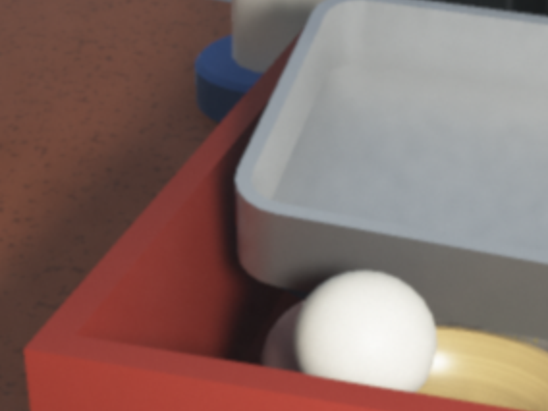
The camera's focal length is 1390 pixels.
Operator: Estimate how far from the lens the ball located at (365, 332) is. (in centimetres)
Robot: 47.6cm
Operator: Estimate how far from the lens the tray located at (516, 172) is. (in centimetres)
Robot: 61.9cm
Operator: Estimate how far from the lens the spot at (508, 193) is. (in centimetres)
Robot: 60.9cm
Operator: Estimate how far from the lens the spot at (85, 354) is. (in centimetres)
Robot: 46.4cm
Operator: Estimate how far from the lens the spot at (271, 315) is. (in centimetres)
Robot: 71.4cm
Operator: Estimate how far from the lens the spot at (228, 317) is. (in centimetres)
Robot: 64.6cm
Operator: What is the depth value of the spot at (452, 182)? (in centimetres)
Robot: 61.5cm
